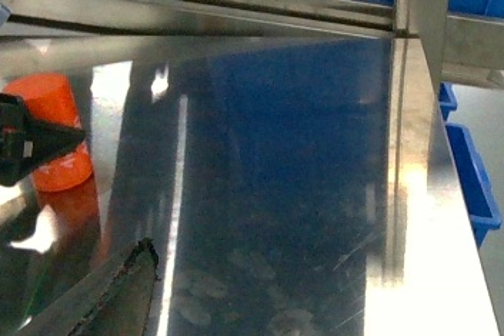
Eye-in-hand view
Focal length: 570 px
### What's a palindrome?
It's a word or phrase that reads the same forwards and backwards, like "level".

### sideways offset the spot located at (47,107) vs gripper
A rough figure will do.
Left 22 cm

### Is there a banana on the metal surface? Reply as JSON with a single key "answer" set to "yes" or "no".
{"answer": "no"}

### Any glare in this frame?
Yes, bright reflections show on the shiny metal surface.

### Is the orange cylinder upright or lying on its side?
roughly upright

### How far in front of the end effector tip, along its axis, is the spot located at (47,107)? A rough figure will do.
28 cm

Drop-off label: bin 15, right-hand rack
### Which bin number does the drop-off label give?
bin 15

